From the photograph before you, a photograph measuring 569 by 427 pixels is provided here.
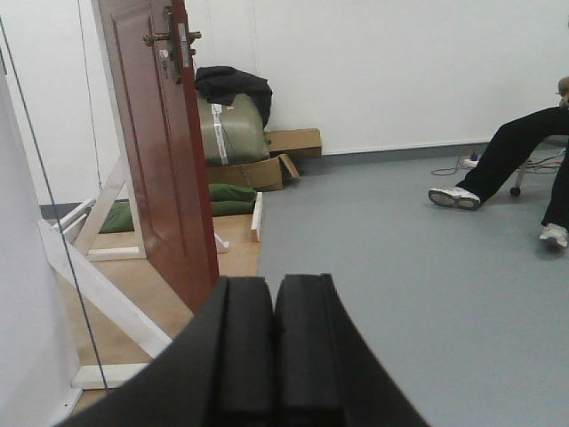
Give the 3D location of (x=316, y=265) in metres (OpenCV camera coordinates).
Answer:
(0.199, 0.336, 2.078)

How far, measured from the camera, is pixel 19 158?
1.209 metres

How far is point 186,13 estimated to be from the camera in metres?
1.252

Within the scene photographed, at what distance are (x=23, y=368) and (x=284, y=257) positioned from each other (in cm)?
125.9

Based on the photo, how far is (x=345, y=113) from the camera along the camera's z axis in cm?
359.3

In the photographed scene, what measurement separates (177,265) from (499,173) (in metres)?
1.882

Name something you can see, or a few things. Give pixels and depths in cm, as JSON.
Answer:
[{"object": "brown door", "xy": [165, 169], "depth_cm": 163.8}]

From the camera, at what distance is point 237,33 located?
341.4cm

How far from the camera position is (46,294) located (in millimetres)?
1291

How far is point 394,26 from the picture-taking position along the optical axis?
3352mm

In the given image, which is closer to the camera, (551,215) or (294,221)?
(551,215)

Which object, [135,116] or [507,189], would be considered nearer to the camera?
[135,116]

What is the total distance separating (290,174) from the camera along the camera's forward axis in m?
3.471

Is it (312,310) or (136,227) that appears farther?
(136,227)

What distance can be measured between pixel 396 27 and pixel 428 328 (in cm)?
252.6

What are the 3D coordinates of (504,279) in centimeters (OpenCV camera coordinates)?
(95.2, 35.4, 183.9)

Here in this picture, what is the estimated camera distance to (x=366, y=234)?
2.367 metres

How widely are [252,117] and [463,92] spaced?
1704mm
